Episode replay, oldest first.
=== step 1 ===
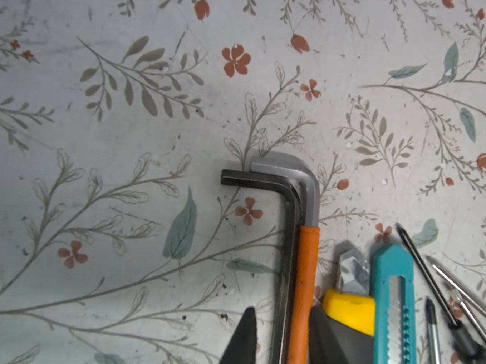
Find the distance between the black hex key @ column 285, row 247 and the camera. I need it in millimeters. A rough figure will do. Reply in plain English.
About 135 mm from the camera.
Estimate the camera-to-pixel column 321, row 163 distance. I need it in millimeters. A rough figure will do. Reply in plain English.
137 mm from the camera.
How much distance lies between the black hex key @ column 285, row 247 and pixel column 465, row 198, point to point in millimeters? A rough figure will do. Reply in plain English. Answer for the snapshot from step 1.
That's roughly 126 mm.
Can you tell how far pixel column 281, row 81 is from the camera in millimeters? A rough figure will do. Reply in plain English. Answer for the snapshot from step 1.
That's 139 mm.
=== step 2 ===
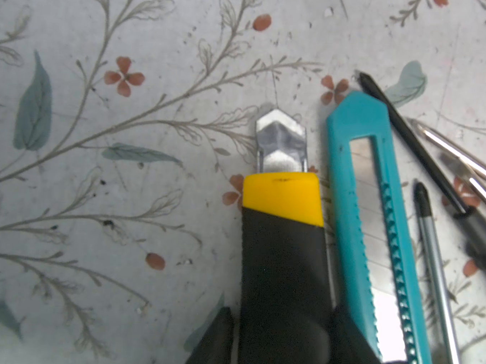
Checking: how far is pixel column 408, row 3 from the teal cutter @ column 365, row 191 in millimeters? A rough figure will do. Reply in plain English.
approx 76 mm
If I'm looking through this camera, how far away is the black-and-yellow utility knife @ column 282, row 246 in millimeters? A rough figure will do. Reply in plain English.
About 83 mm.
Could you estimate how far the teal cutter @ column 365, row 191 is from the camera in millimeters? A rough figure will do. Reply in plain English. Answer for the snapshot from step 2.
92 mm, roughly.
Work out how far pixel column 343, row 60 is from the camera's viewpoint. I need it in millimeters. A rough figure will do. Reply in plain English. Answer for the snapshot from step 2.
Its depth is about 94 mm.
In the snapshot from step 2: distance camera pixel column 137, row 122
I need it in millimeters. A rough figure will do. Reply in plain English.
Its depth is about 103 mm.
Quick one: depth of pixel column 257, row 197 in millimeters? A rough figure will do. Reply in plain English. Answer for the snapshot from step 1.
I'd estimate 136 mm.
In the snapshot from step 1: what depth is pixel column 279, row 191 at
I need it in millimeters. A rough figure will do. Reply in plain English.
It's 133 mm away.
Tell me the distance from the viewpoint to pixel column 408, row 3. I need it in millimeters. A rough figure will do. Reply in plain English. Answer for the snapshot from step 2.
Its depth is about 91 mm.
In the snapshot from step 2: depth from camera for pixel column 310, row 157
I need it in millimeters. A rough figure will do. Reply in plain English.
About 96 mm.
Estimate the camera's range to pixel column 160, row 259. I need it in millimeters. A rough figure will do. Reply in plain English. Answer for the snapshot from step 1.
Around 134 mm.
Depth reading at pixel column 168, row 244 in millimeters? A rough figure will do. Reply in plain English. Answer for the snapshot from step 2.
Pixel column 168, row 244 sits about 102 mm away.
